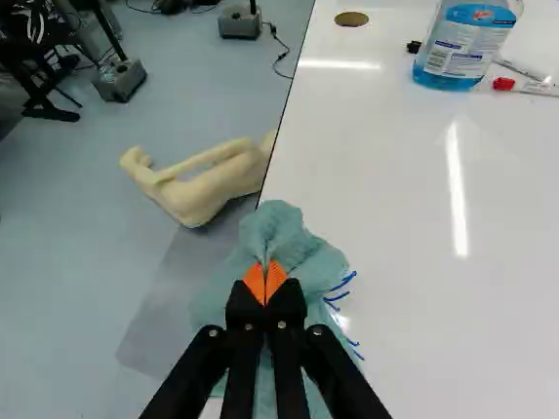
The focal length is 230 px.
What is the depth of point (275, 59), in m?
1.81
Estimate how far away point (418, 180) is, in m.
0.30
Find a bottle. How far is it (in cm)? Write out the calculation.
Location: (467, 38)
Opposite edges: (433, 23), (497, 50)
Span in pixels = √((497 - 433)² + (50 - 23)²) = 69 px
True span ≈ 10.2 cm
Depth = focal length · true span / span in pixels = 230 · 10.2 / 69 = 34.0 cm
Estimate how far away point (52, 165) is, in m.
1.54
